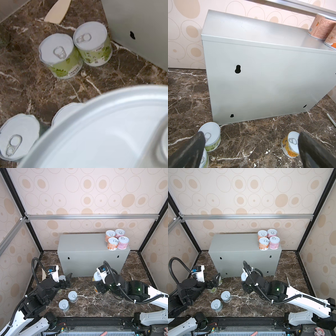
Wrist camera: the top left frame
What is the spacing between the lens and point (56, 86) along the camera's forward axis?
1.676ft

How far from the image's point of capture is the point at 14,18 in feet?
2.127

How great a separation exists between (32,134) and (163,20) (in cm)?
28.7

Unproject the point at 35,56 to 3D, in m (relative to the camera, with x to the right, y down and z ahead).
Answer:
(-0.109, -0.066, 0.568)

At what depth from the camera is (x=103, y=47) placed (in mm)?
453

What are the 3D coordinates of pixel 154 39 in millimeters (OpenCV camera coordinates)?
(134, -80, 370)

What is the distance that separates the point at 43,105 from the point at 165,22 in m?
0.312

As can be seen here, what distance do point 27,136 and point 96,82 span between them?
165mm

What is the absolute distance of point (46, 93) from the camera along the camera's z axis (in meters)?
0.510

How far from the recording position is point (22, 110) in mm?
511

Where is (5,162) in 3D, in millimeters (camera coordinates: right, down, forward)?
(-136, 137, 472)

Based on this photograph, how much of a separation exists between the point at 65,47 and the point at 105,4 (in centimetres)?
12.3

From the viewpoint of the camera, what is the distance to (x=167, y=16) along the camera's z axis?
296mm

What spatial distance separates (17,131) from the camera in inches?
16.50

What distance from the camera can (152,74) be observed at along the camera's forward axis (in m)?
0.443

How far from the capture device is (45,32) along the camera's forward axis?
23.34 inches
